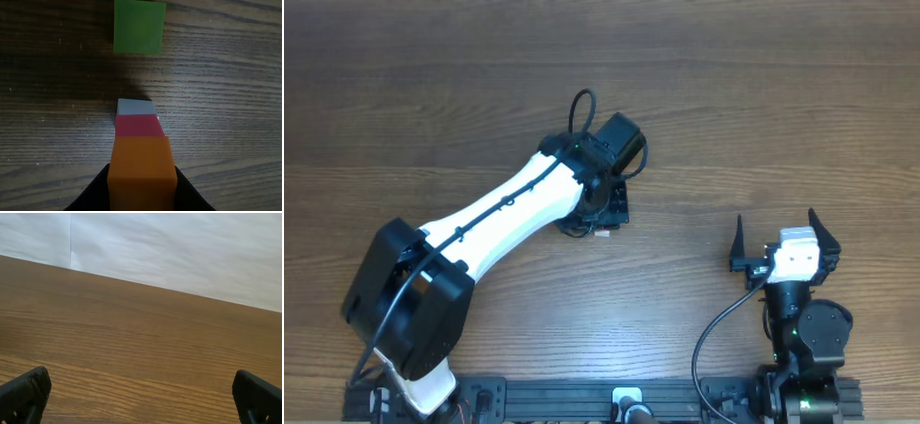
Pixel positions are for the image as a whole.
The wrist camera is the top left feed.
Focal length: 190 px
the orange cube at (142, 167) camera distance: 3 in
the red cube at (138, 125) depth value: 4 in
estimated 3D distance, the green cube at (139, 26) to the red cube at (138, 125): 2 in
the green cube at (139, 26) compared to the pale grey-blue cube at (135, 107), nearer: The green cube
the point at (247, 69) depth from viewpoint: 6 in
